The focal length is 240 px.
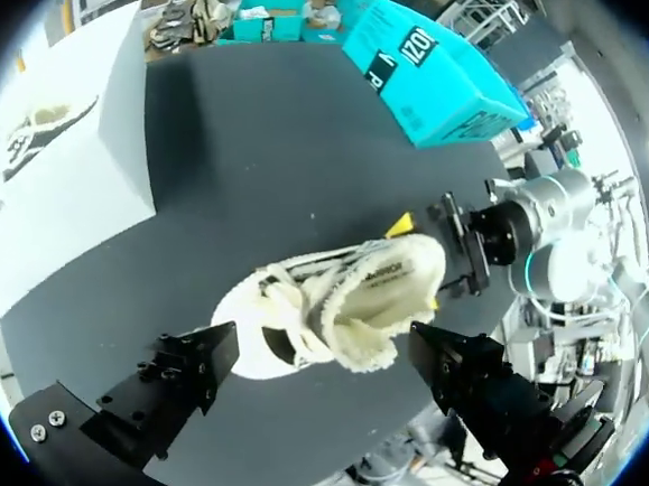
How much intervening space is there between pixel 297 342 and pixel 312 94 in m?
0.35

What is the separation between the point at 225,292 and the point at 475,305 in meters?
0.40

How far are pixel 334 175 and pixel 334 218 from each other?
61 mm

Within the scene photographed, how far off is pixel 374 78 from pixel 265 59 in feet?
0.67

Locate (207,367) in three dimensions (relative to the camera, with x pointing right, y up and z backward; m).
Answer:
(-0.042, -0.045, -0.070)

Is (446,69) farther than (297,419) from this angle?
Yes

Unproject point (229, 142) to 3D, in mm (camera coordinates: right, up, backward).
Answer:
(-115, 121, -252)

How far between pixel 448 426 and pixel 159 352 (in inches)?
47.06

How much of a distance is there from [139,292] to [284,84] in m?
0.35

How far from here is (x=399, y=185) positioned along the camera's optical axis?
34.1 centimetres

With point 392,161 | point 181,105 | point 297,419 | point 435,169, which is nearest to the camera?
point 297,419

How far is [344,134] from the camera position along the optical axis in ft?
1.06

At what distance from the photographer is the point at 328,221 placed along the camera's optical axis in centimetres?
27.8

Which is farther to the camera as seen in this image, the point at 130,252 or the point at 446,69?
the point at 446,69

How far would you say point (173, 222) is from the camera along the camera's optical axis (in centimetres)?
20.8

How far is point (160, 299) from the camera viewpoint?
0.19m

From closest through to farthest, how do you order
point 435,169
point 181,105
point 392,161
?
point 181,105 → point 392,161 → point 435,169

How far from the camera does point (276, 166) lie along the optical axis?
0.883ft

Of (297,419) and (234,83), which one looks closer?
(297,419)

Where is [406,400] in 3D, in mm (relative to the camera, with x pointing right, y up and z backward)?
(114, -218, -262)

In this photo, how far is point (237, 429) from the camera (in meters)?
0.18

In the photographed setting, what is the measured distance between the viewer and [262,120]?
0.909 feet

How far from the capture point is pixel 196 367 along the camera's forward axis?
0.211 ft
